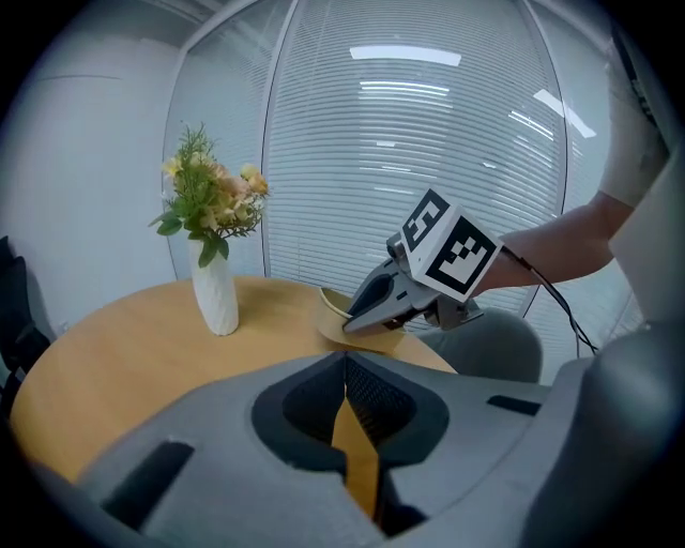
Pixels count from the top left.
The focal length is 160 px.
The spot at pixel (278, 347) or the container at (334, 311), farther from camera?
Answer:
The spot at pixel (278, 347)
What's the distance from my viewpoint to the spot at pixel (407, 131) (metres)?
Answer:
0.380 metres
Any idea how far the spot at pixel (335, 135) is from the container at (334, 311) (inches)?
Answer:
21.9 inches
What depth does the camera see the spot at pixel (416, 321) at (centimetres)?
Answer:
56.5 centimetres
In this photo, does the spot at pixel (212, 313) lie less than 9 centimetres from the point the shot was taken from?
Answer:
No
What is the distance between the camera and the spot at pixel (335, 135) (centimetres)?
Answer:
43.9 centimetres
